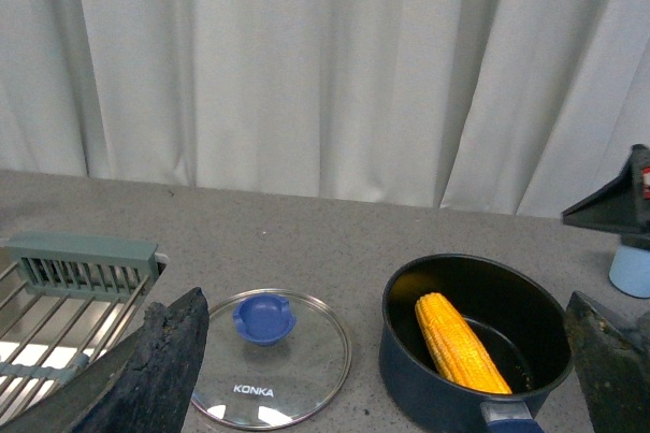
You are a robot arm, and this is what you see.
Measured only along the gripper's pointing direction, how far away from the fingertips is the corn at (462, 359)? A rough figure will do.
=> That'd be 7 in.
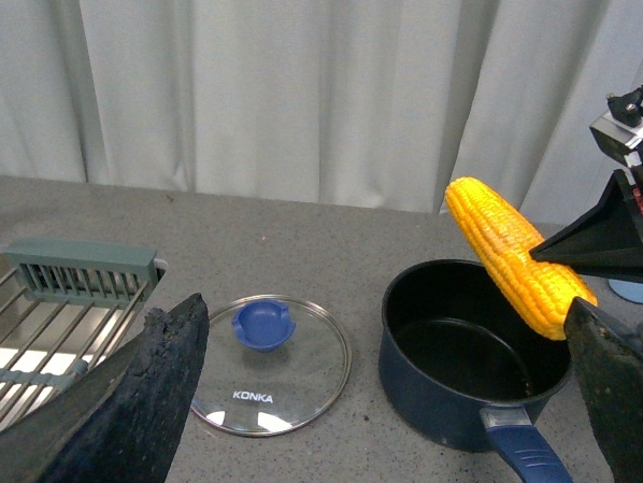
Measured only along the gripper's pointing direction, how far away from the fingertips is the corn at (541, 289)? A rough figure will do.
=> That'd be 6 in.
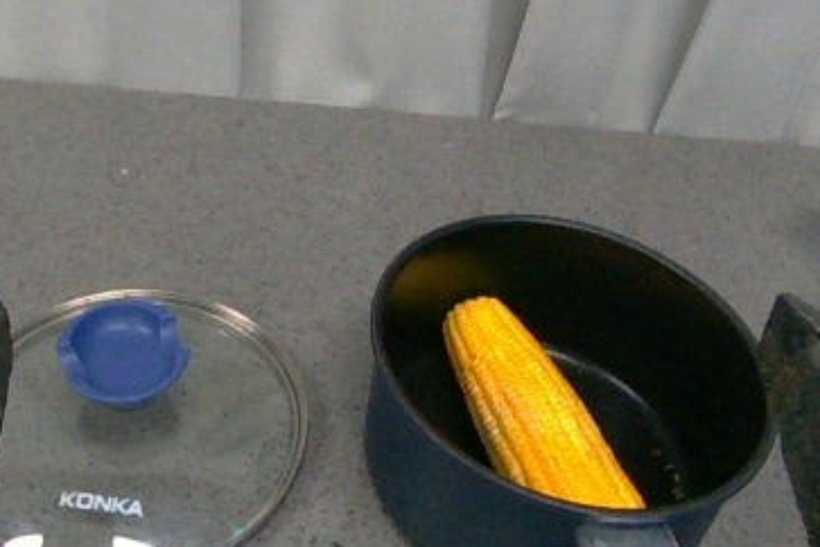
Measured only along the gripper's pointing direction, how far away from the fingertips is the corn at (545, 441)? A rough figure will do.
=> That'd be 7 in.
